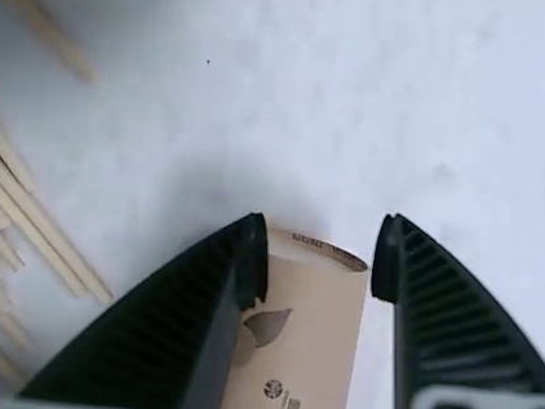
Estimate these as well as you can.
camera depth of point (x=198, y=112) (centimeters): 21.2
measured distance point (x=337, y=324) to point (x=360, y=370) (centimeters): 6.8
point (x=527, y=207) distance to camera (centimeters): 22.5
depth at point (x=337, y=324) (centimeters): 18.4
